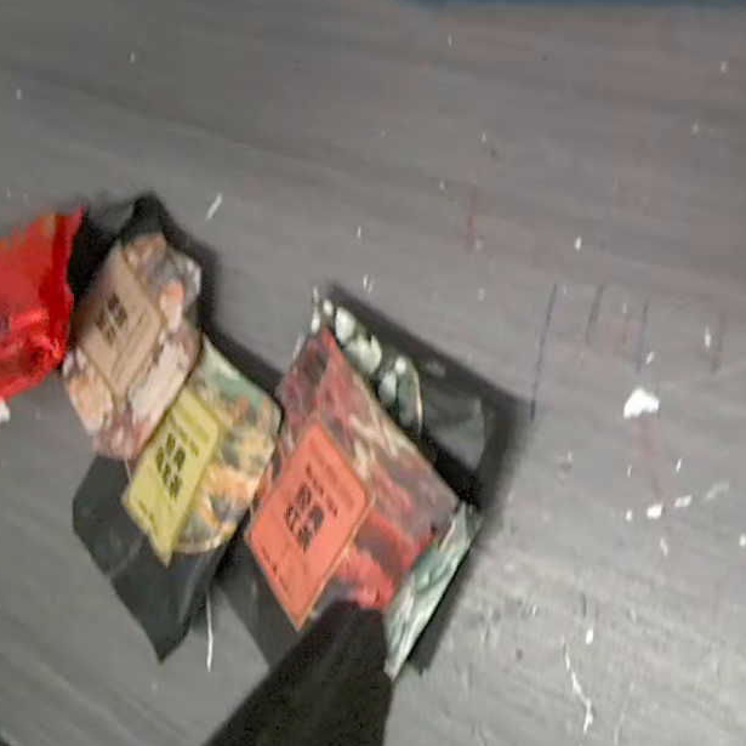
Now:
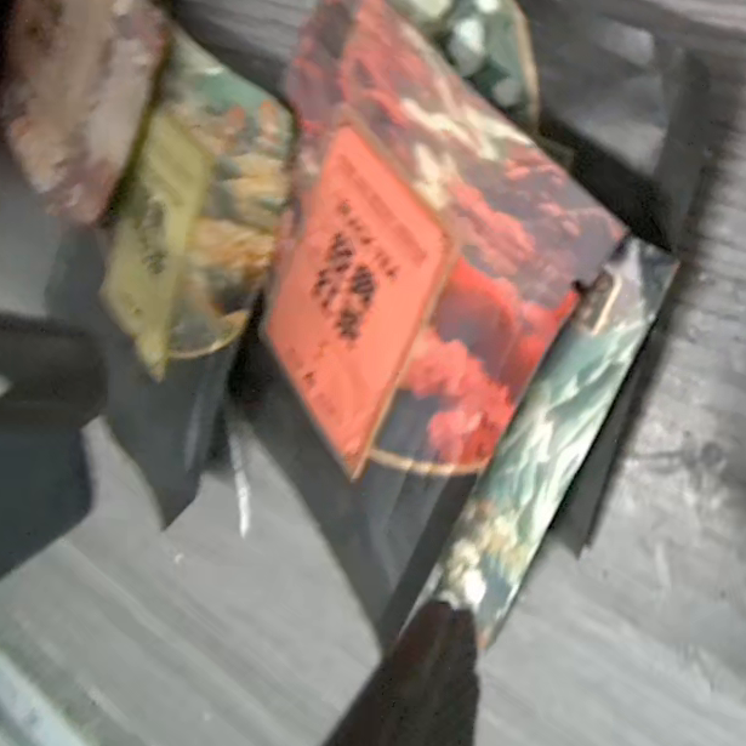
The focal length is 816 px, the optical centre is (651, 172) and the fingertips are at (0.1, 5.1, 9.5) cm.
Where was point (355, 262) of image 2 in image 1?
[312, 502]
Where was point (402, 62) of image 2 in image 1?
[351, 394]
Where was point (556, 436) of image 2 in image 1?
[415, 605]
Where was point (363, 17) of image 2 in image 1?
[331, 364]
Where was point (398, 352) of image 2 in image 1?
[332, 556]
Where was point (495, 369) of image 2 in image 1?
[386, 568]
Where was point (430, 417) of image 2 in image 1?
[346, 593]
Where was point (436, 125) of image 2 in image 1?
[367, 433]
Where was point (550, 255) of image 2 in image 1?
[420, 510]
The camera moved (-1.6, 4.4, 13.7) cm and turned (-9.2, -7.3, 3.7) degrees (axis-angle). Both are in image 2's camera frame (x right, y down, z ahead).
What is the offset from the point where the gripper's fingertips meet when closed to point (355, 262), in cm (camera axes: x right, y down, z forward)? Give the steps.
Same point in image 1: (312, 502)
Lens distortion: small, but non-square pixels can throw off triangulation
Depth by eye ≈ 14.2 cm
Right of the camera = (x - centre x) * depth / focal length = (355 - 651) * 14.2 / 816 = -5.2 cm
Down from the camera = (y - centre y) * depth / focal length = (262 - 172) * 14.2 / 816 = 1.6 cm
Offset = (right, down, depth) - fingertips = (-5.2, 1.6, 14.2) - (0.1, 5.1, 9.5) = (-5.3, -3.5, 4.7) cm
Would the fingertips close on that exact spot? no
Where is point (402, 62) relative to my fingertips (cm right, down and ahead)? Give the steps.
Same point in image 1: (351, 394)
Lens distortion: small, but non-square pixels can throw off triangulation
Depth by eye ≈ 13.5 cm
Right of the camera = (x - centre x) * depth / focal length = (402 - 651) * 13.5 / 816 = -4.1 cm
Down from the camera = (y - centre y) * depth / focal length = (62 - 172) * 13.5 / 816 = -1.8 cm
Offset = (right, down, depth) - fingertips = (-4.1, -1.8, 13.5) - (0.1, 5.1, 9.5) = (-4.2, -6.9, 4.0) cm
Would the fingertips close on that exact spot? no
